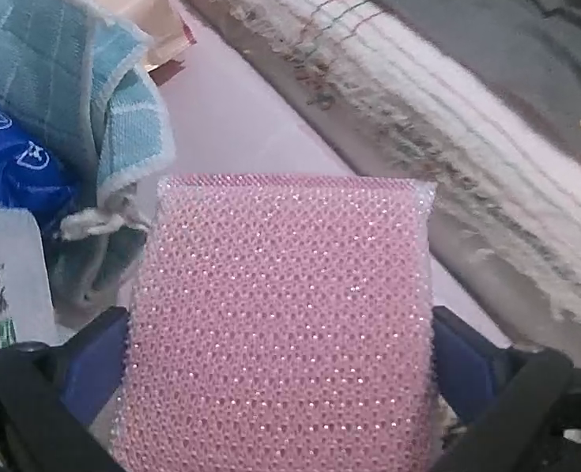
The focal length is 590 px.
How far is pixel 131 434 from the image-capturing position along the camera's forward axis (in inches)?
4.80

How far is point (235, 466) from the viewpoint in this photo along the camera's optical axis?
118 mm

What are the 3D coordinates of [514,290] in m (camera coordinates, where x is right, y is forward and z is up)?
(0.112, 0.280, -0.029)

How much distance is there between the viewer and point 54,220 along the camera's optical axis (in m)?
0.21

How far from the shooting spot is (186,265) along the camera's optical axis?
5.31 inches

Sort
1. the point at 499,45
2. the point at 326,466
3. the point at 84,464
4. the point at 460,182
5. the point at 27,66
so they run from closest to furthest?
1. the point at 84,464
2. the point at 326,466
3. the point at 27,66
4. the point at 460,182
5. the point at 499,45

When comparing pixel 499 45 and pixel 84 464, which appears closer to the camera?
pixel 84 464

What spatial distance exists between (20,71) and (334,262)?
17.1 cm

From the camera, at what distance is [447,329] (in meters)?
0.12

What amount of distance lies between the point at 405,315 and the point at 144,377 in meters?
0.06

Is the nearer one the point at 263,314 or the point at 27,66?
the point at 263,314

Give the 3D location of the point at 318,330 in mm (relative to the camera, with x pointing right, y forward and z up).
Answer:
(6, 128, -21)

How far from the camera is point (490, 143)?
0.949 ft

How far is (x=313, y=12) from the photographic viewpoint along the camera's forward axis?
310 mm

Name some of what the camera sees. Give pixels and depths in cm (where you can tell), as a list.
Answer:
- pale pink sheet (240,107): 30.4 cm
- teal checked towel (43,52): 21.9 cm
- pink mesh sponge (284,321)
- rolled white mat (351,52): 30.5 cm

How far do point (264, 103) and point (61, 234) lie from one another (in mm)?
143

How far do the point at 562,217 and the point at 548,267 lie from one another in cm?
2.7

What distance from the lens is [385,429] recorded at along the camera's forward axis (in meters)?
0.12
